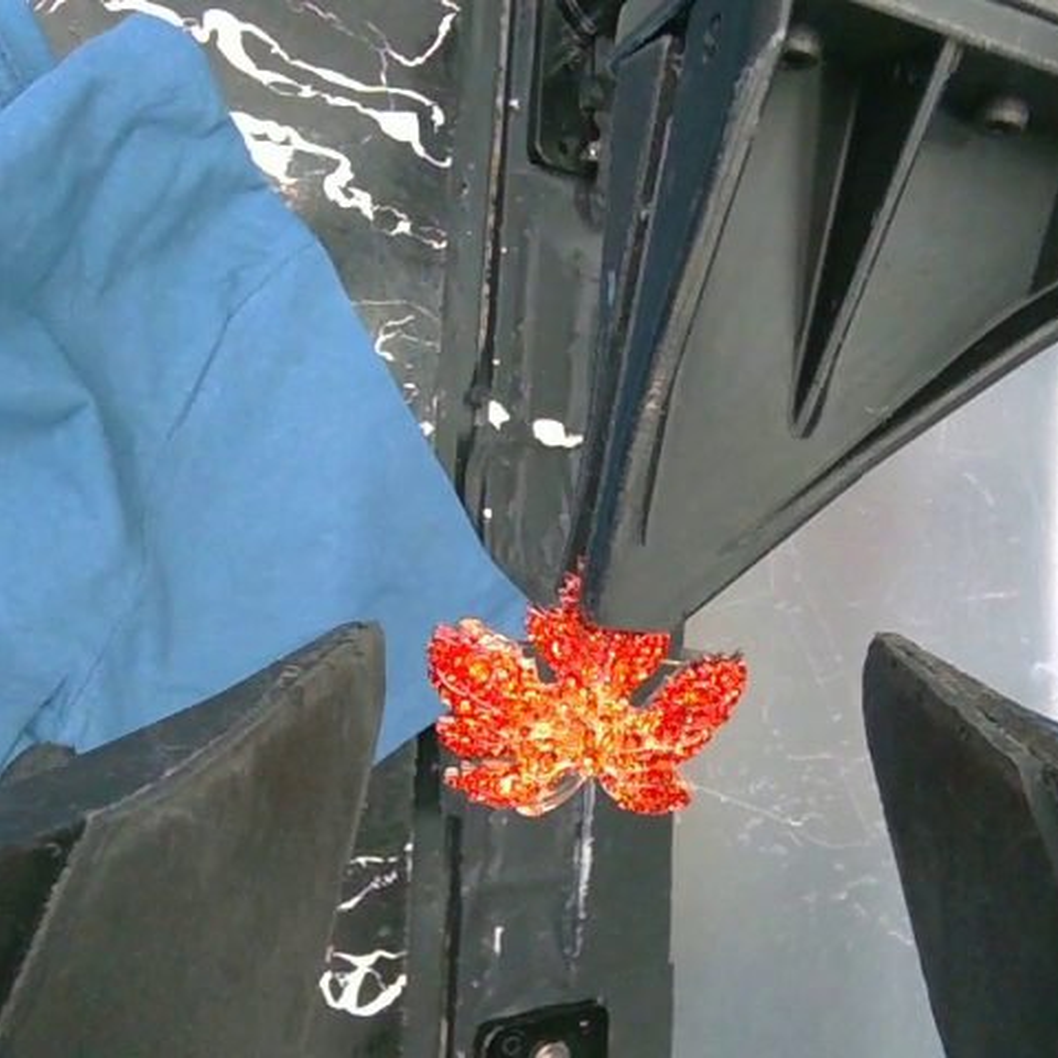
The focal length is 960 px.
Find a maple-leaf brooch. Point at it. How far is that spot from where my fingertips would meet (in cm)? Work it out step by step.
Where the fingertips would meet: pixel (617, 652), depth: about 14.9 cm
Maple-leaf brooch: pixel (543, 732), depth: about 13.7 cm
Forward = object depth - fingertip depth = 13.7 - 14.9 = -1.2 cm
Right of the fingertips: about -1.0 cm
Down from the fingertips: about 1.0 cm
Distance = sqrt(forward^2 + right^2 + down^2) = sqrt((-1.2)^2 + (-1.0)^2 + 1.0^2) = 1.9 cm
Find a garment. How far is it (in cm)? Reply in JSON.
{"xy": [82, 479], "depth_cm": 33.0}
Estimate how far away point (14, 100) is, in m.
0.33
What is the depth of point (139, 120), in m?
0.33
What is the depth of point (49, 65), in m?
0.34
